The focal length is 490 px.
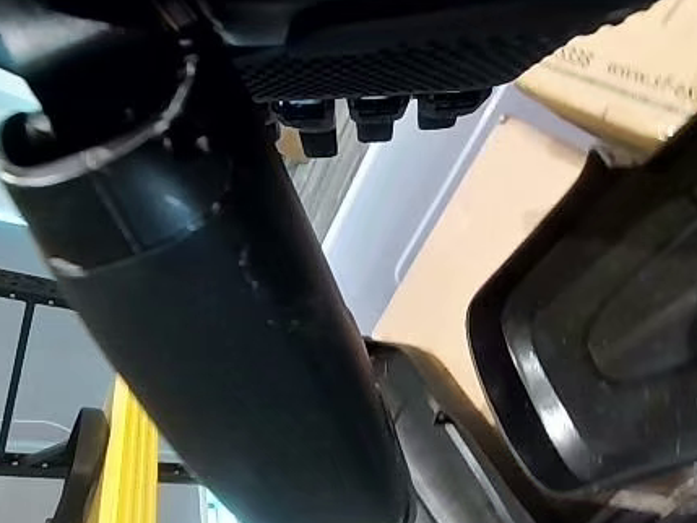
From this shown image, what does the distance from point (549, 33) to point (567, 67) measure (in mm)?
297

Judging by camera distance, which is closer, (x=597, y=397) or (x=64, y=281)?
(x=64, y=281)

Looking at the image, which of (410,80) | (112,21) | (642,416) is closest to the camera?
(112,21)

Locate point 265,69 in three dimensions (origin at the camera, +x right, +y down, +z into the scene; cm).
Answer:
(-1.1, -2.6, 6.7)

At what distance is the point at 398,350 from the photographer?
0.42 meters

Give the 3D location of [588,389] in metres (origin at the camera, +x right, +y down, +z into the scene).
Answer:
(0.127, 0.068, 0.269)

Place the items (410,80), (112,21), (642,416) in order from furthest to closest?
(642,416) > (410,80) > (112,21)

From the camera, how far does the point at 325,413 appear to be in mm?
69

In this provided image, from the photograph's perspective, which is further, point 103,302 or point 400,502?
point 400,502

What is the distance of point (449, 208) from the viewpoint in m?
0.43

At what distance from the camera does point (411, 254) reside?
19.95 inches

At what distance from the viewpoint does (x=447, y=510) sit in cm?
34.6

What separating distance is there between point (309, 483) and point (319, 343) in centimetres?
2.2

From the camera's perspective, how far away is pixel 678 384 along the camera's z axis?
0.758 feet

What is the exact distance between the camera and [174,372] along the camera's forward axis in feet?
0.20

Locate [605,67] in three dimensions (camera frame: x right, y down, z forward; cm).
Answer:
(15.0, -11.4, 30.0)

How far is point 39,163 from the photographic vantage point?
0.171 feet

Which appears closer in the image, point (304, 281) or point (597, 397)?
point (304, 281)

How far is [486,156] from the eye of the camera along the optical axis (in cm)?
40.7

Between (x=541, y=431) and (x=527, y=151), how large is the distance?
0.664 ft

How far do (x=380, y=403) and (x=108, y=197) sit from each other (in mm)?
52
